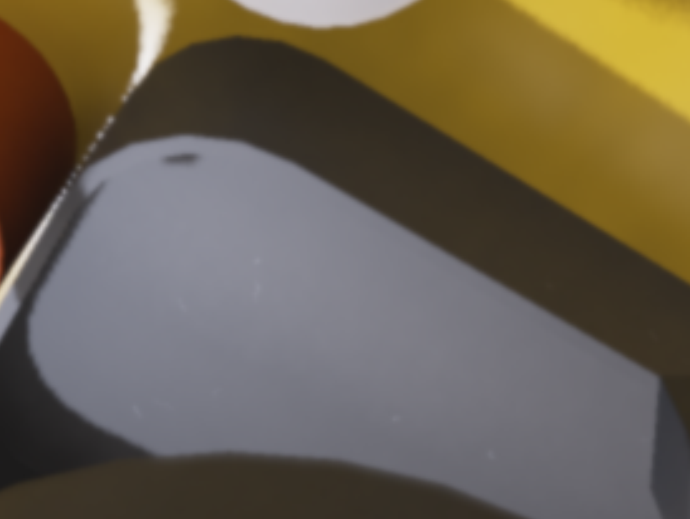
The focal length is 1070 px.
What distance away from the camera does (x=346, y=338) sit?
18.1cm

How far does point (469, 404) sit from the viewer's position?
0.186 m

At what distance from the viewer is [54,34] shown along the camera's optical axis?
0.159 m

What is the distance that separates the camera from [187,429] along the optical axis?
195 mm

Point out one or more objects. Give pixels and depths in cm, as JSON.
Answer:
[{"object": "tray", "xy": [378, 333], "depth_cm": 18.0}]

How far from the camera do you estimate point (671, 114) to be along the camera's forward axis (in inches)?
6.14

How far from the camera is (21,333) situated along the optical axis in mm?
187

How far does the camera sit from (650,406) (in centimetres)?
18.3

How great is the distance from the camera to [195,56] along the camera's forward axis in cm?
15.2

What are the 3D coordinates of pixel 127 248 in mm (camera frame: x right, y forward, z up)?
(-35, 175, 2)

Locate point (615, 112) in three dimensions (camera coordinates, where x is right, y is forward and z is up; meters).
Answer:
(0.040, 0.157, 0.022)
